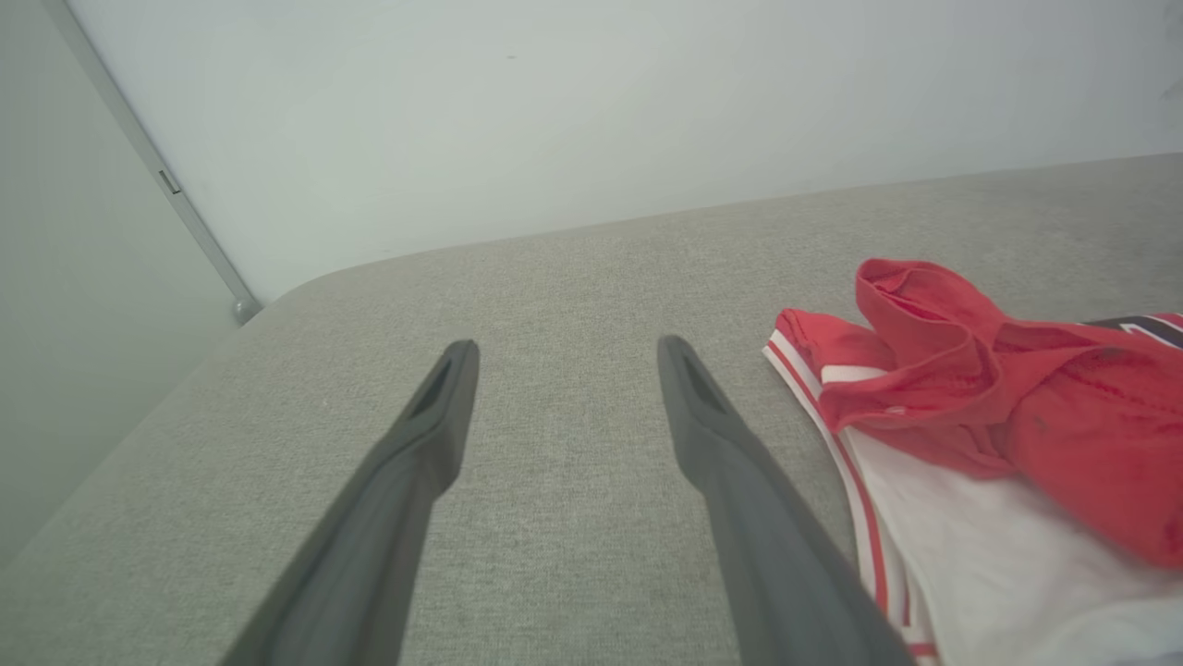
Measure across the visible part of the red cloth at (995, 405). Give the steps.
Physical size ≈ 6.2 cm
Endpoints: (967, 474), (1031, 321)
Apparent size = √((1031 − 967)² + (474 − 321)²) = 166 px
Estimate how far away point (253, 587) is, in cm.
19.8
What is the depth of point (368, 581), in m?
0.062
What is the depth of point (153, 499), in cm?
25.6
